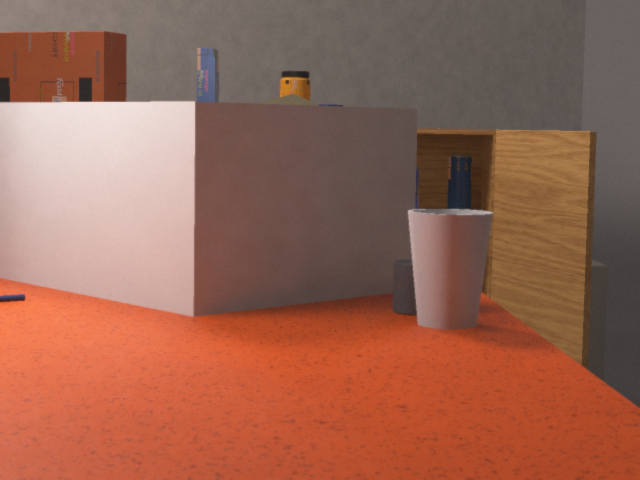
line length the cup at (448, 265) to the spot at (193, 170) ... 214 mm
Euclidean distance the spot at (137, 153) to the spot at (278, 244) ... 140 mm
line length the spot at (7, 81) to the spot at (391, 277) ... 690 mm
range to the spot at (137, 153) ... 1017 mm
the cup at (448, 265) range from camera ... 922 mm
